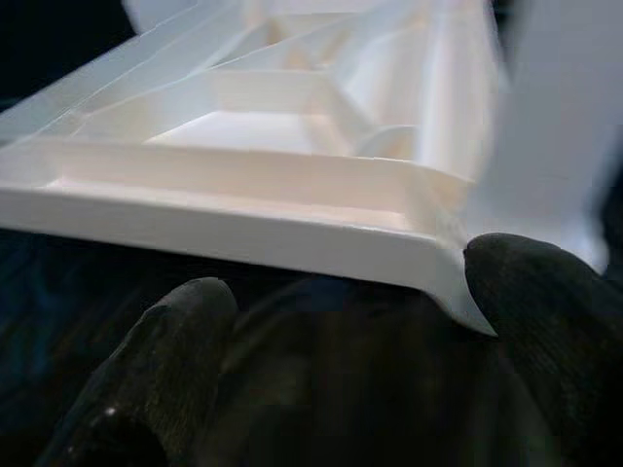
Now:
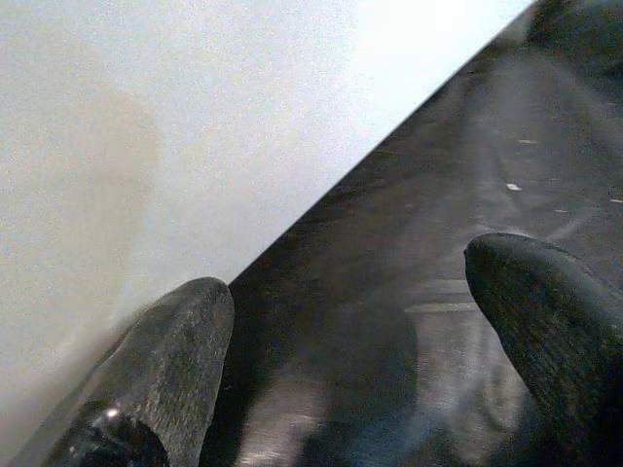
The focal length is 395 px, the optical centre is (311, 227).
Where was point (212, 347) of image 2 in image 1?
on the gripper
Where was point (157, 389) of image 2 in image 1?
on the gripper
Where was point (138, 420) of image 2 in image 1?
on the gripper
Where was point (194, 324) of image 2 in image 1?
on the gripper
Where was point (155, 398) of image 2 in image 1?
on the gripper
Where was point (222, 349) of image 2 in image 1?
on the gripper
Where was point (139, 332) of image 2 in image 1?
on the gripper
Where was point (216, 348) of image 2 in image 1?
on the gripper
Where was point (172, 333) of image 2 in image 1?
on the gripper
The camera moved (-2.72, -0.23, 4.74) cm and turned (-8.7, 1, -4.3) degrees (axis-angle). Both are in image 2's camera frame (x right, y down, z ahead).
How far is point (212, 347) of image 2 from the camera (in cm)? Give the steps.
In image 1: it moves with the camera, so can't triangulate
Estimated depth: about 8.3 cm
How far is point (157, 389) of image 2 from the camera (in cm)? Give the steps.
In image 1: it moves with the camera, so can't triangulate
Estimated depth: about 6.1 cm
